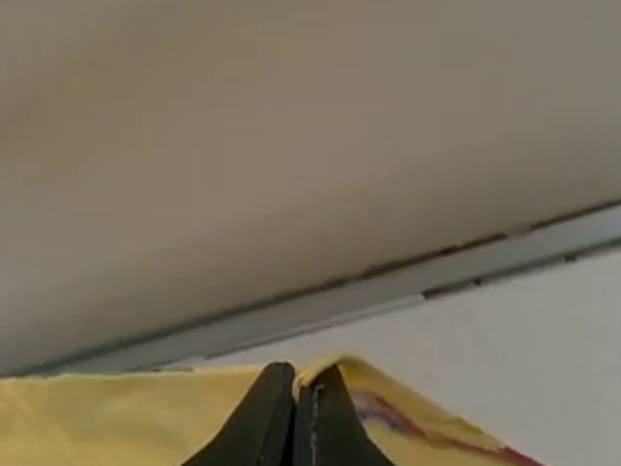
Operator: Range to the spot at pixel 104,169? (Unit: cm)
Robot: Close to 50.9 centimetres.
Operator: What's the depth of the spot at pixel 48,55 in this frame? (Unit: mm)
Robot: Close to 426 millimetres.
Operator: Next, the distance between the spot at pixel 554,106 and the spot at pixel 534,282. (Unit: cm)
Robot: I get 14.2 centimetres.
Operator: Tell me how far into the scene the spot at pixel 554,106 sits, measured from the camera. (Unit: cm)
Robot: About 46.8 centimetres from the camera.
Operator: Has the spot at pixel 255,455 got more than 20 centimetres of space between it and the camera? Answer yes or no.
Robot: No
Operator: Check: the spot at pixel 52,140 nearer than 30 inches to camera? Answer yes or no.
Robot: Yes
